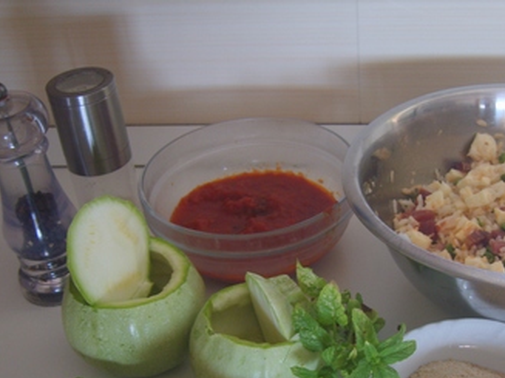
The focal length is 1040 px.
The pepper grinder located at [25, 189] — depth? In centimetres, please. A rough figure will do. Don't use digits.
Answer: seventy-two centimetres
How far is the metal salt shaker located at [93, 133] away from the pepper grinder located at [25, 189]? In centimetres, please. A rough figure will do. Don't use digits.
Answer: six centimetres
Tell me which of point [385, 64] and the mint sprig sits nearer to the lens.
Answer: the mint sprig
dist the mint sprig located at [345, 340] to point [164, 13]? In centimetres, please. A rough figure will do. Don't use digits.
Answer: thirty-three centimetres
